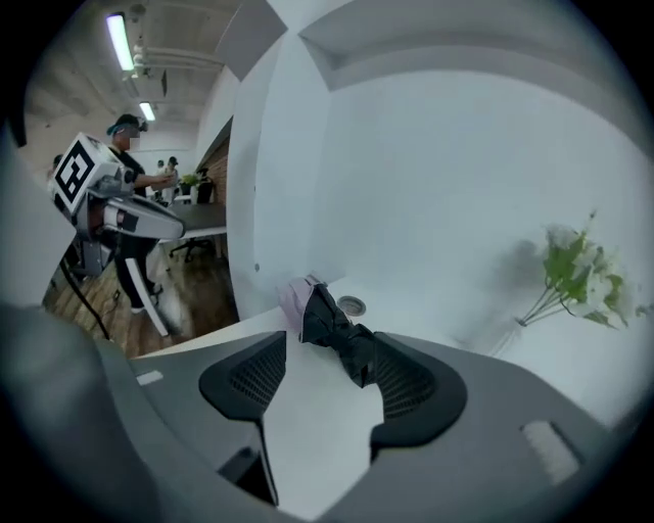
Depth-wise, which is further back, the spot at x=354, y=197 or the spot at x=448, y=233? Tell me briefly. Probably the spot at x=354, y=197.
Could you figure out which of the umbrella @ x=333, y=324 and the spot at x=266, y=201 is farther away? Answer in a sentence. I'd go with the spot at x=266, y=201.
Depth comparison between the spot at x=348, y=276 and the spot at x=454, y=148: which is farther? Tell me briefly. Farther: the spot at x=348, y=276
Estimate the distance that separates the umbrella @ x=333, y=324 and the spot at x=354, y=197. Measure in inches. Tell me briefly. Around 12.1 inches, point to point.
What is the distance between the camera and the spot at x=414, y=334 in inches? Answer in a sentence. I'd estimate 11.1 inches.
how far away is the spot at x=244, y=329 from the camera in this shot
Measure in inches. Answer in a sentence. Its depth is about 9.2 inches.
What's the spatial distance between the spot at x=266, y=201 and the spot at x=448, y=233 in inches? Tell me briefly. Roughly 16.9 inches in a straight line.
